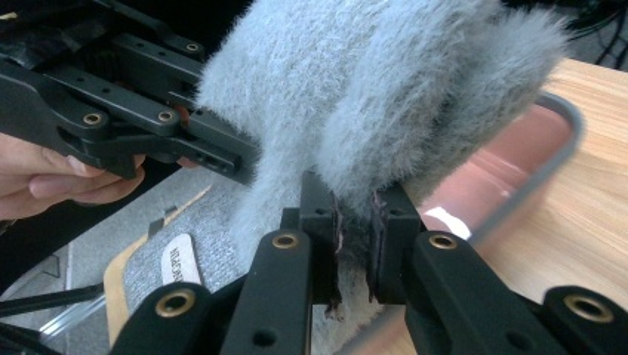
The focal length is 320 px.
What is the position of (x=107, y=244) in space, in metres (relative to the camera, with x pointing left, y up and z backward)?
(0.974, -0.321, -1.512)

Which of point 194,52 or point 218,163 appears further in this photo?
point 194,52

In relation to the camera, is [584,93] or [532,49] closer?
[532,49]

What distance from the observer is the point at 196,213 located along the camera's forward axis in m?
0.170

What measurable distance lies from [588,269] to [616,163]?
10.9 cm

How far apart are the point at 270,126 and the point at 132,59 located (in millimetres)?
76

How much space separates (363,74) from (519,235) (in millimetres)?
254

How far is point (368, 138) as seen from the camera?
83 mm

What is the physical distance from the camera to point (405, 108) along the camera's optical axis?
0.082 m

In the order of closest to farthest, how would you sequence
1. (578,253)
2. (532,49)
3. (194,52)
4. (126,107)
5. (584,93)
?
1. (532,49)
2. (126,107)
3. (194,52)
4. (578,253)
5. (584,93)

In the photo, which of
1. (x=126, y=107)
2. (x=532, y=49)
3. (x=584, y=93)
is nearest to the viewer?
(x=532, y=49)

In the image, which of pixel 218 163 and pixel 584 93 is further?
pixel 584 93

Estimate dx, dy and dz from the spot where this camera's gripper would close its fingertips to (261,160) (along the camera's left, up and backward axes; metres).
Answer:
(0.029, 0.013, -0.014)

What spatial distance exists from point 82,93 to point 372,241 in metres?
0.119

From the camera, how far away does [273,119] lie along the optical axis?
0.120 meters

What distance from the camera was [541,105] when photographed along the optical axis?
0.803 feet

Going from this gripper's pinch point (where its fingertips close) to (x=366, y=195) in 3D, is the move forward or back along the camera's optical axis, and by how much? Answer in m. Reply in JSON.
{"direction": "back", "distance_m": 0.025}

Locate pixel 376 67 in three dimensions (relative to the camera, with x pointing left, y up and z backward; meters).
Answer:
(-0.016, 0.028, -0.083)

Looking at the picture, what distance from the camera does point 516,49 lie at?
8.1cm

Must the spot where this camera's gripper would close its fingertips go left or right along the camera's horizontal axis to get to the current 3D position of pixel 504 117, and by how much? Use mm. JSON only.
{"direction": "right", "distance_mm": 43}

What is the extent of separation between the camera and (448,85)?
8.5 cm

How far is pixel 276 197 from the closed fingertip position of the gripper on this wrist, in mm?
22

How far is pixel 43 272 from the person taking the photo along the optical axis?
5.028 feet

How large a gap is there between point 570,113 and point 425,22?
0.688ft

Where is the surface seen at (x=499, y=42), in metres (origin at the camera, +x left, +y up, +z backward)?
(-0.049, 0.035, -0.083)

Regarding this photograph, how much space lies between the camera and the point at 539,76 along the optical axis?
8.0cm

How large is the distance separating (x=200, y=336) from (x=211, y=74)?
0.112m
